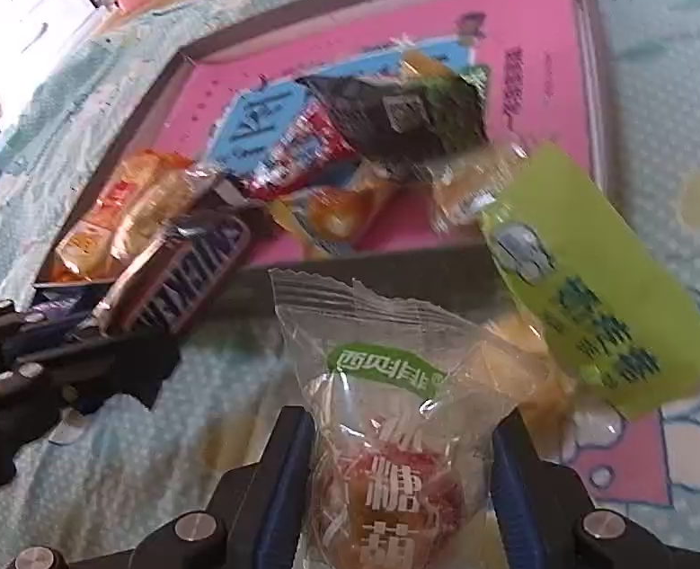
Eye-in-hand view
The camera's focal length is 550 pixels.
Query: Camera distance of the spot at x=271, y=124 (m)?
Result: About 0.312 metres from the camera.
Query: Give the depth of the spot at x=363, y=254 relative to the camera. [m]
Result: About 0.178 metres from the camera.
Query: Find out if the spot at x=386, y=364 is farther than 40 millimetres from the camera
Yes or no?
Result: Yes
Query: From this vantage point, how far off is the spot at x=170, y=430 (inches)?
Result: Approximately 8.8 inches.
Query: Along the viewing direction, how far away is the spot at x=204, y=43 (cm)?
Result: About 38.6 centimetres.
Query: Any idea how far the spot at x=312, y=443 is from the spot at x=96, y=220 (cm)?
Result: About 24.3 centimetres apart.
